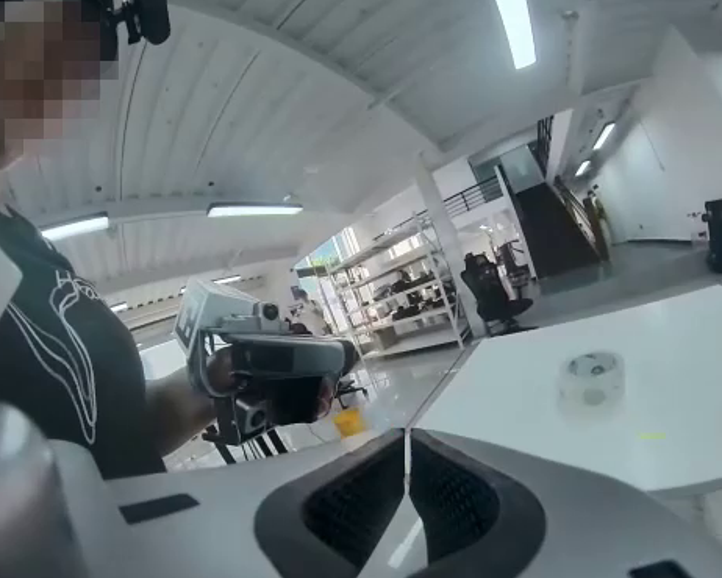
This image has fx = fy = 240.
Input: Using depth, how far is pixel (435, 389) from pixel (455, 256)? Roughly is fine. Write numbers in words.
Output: One hundred ninety-six centimetres
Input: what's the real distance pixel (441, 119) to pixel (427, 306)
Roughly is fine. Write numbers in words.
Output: Two hundred sixty-five centimetres
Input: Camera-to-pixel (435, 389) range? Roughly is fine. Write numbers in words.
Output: Two hundred seventeen centimetres
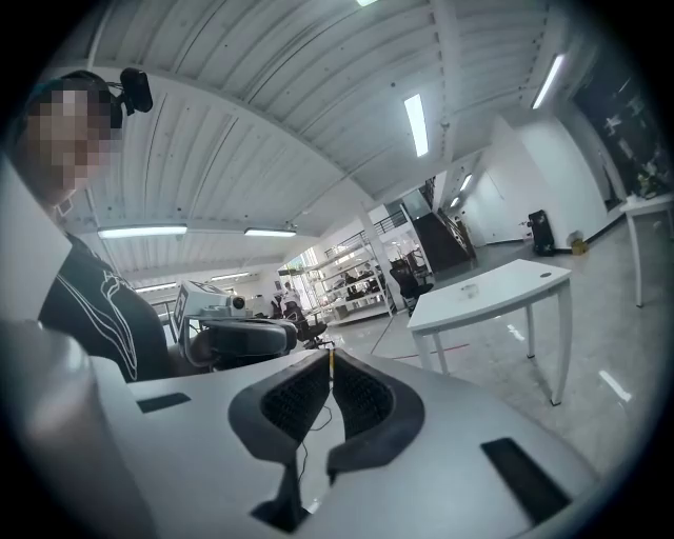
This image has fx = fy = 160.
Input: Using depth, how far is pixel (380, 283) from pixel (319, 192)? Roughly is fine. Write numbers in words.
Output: Two hundred forty-one centimetres
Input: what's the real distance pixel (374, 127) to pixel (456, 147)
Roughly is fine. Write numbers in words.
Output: Two hundred thirteen centimetres
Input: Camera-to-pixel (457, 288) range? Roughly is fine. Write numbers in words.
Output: Ninety-three centimetres
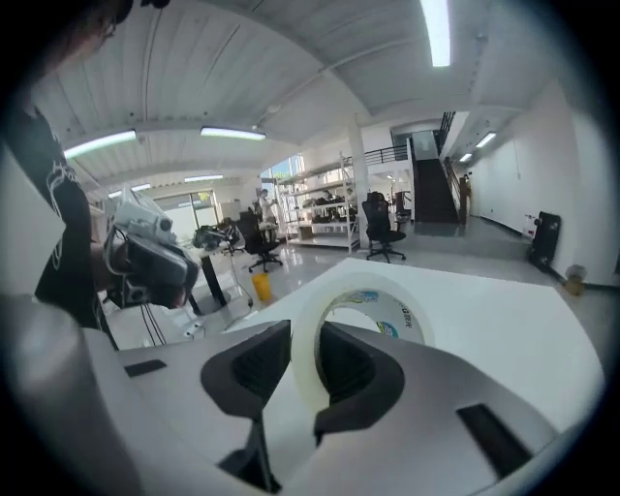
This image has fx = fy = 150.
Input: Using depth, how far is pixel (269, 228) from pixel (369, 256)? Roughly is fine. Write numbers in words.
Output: Two hundred two centimetres
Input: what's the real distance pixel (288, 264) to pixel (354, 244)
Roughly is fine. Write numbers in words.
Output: One hundred fifty-five centimetres
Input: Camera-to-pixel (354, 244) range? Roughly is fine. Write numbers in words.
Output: Three hundred twenty-five centimetres
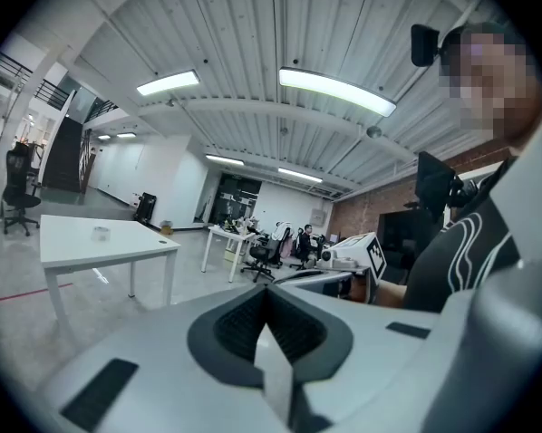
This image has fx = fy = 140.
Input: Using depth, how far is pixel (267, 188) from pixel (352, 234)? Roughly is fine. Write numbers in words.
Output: Two hundred ninety-three centimetres
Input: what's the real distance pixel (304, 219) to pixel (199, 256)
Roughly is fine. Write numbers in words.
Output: Three hundred thirty-five centimetres
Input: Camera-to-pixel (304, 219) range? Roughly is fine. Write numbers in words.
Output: Four hundred fifty-six centimetres
